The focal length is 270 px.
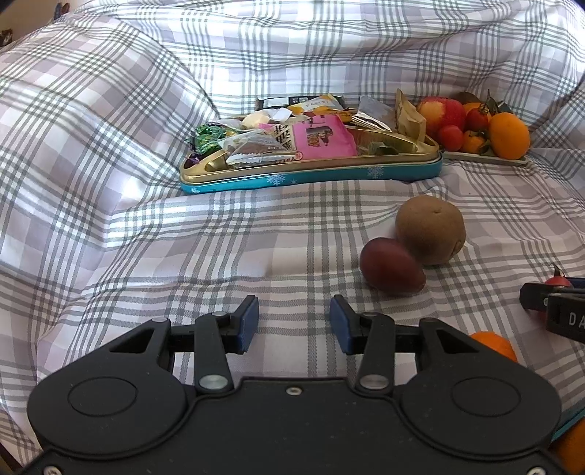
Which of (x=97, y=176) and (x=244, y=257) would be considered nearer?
(x=244, y=257)

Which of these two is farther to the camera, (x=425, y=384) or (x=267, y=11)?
(x=267, y=11)

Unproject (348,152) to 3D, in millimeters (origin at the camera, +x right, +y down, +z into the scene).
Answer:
(56, -90, 272)

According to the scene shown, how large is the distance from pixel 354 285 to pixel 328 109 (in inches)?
11.23

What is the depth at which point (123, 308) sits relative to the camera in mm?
176

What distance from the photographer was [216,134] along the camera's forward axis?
32.5cm

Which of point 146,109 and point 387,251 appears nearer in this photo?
point 387,251

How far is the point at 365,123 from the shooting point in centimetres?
29.0

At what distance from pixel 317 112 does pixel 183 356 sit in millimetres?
309

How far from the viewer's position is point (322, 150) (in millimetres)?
275

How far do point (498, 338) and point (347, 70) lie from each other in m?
0.43

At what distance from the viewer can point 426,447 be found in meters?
0.04

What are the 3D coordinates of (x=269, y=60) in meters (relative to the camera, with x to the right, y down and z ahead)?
(-0.040, -0.277, 0.357)

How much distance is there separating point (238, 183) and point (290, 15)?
0.31 metres

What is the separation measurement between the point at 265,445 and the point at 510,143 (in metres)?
0.41

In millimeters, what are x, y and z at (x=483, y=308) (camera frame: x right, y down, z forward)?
(131, 49, 152)

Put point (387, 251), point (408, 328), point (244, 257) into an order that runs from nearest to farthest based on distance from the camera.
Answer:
point (408, 328) → point (387, 251) → point (244, 257)

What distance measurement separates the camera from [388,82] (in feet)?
1.28

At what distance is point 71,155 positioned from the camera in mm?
207

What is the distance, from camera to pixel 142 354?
0.06 m

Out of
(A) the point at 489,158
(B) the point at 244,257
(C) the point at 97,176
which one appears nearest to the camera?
(B) the point at 244,257

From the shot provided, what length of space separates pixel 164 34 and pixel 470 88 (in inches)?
20.94

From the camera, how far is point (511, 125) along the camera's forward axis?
257mm
